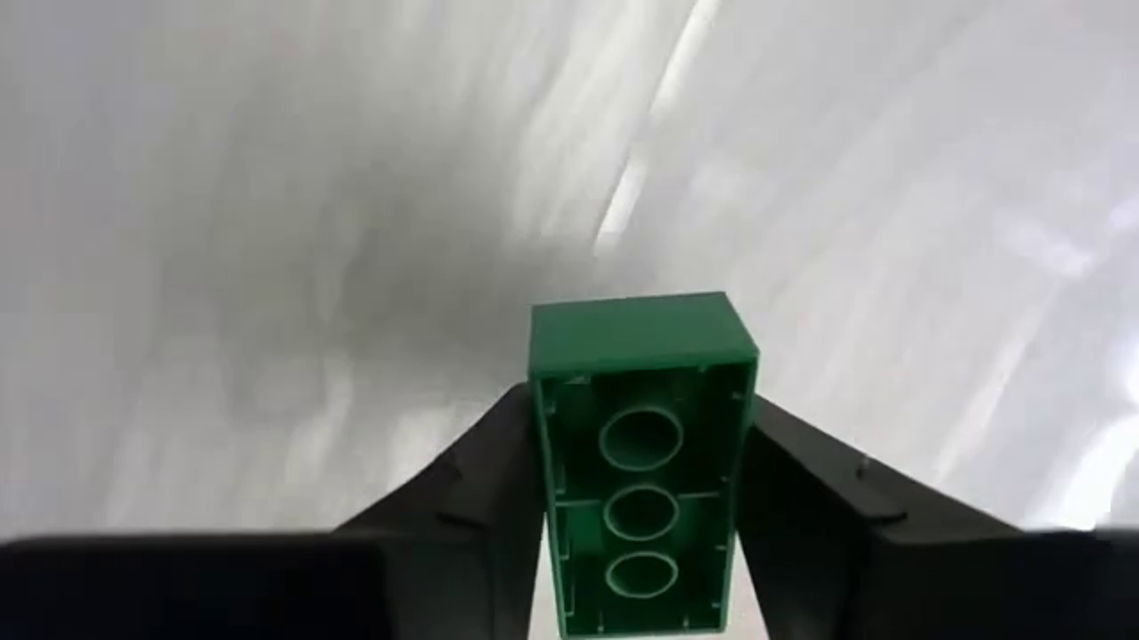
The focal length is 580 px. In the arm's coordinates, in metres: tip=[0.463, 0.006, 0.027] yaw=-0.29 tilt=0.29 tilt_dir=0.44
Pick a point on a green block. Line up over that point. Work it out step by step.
Green block: pixel (643, 361)
Spot straight below the gripper: (626, 418)
Error right in the image ≈ -0.005 m, ignoring height (the point only appears right of the landing spot because of the viewpoint)
Error up in the image ≈ 0.017 m
Image right, in the arm's axes = (cos(yaw), sin(yaw)) = (cos(-0.29), sin(-0.29)) = (0.958, -0.286)
Image up, in the arm's axes = (-sin(yaw), cos(yaw)) = (0.286, 0.958)
Move = error right × image right + error up × image up = -0.005 × (0.958, -0.286) + 0.017 × (0.286, 0.958) = (0.000, 0.018) m
Target = tip + move = (0.463, 0.006) + (0.000, 0.018) = (0.463, 0.024) m
Length of the move = √(0.000² + 0.018²) = 0.018 m
Lined up to begin with (within 0.02 m)? 0.018 < 0.02, so yes
